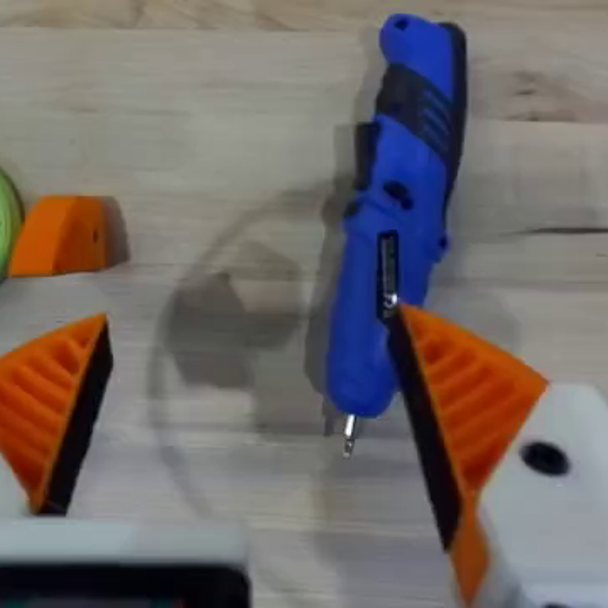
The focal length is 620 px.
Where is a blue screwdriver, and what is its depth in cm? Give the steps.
Location: (409, 142)
Edges: (345, 231), (447, 246)
Span in the image = sqrt((447 - 345)^2 + (246 - 231)^2) = 103 px
Physical span: about 5.4 cm
Distance from the camera = focal length * physical span / span in the image = 620 * 5.4 / 103 = 32.5 cm
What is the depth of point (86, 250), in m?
0.32
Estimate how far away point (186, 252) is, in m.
0.35
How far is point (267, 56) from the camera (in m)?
0.34
